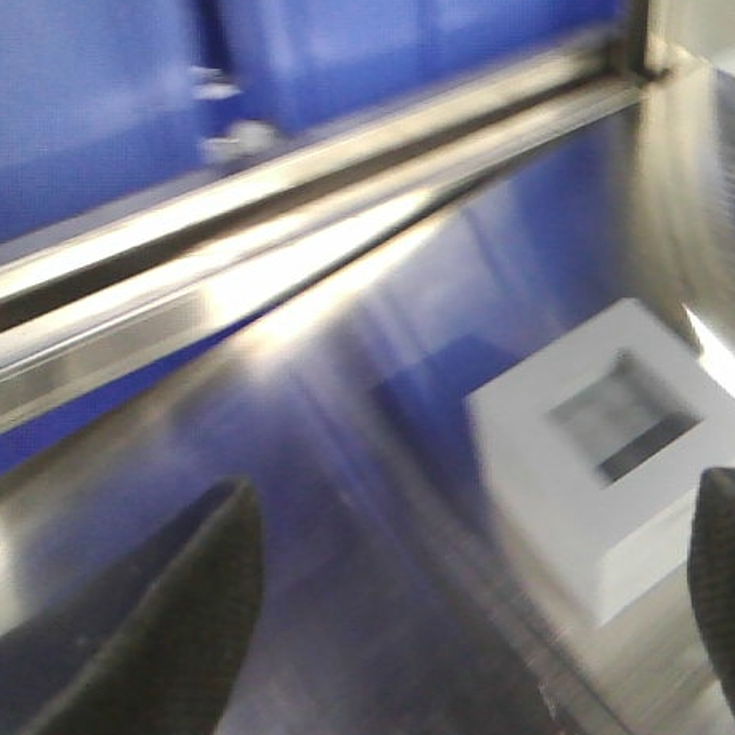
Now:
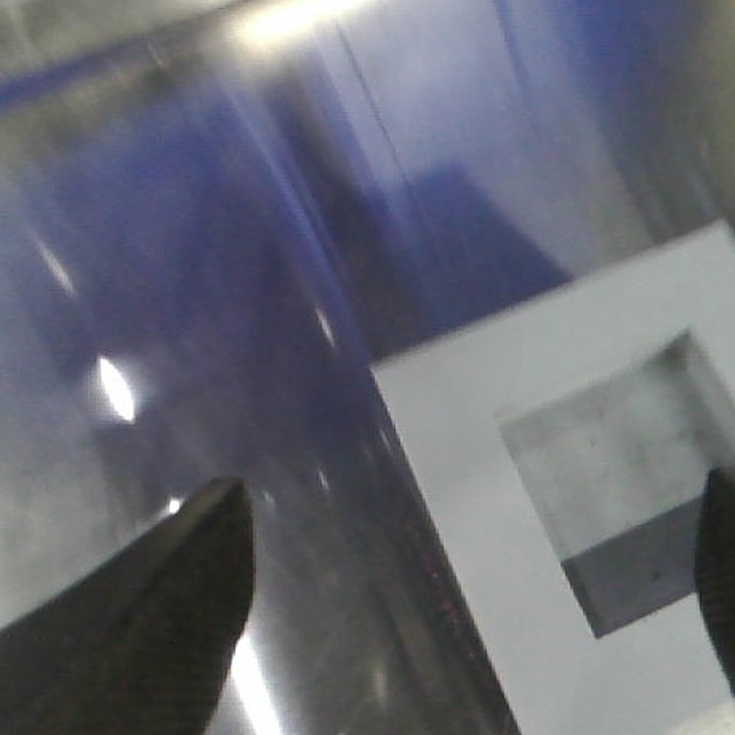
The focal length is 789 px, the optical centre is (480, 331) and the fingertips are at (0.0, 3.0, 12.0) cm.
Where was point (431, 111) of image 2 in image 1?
[445, 313]
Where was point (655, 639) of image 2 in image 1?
[639, 476]
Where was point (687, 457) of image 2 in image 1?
[639, 411]
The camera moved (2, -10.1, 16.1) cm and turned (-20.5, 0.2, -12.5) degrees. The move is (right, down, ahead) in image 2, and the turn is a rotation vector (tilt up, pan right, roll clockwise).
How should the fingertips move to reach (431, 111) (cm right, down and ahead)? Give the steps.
Same point in image 1: (445, 313)
Lens distortion: small
Without the rotation = (445, 313) rotated by (20.5, -0.2, 12.5) degrees = (477, 9)
Disparity in y = 9 - 111 = -102 px
Pixels from centre = 9 - 331 = -322 px
Depth = (focal length * move down - pixels from centre * move ahead) / disparity = (789 * (-10.1) - (-322) * 16.1) / (-102) = (-7968.9 - (-5184.2)) / (-102) = -2784.7 / (-102) = 27.3 cm
Right of the camera = (x - centre x) * depth / focal length = (431 - 480) * 27.3 / 789 = -1.7 cm
Down from the camera = (y - centre y) * depth / focal length = (111 - 331) * 27.3 / 789 = -7.6 cm
Offset = (right, down, depth) - fingertips = (-1.7, -7.6, 27.3) - (0.0, 3.0, 12.0) = (-1.7, -10.6, 15.3) cm
Between the fingers? no
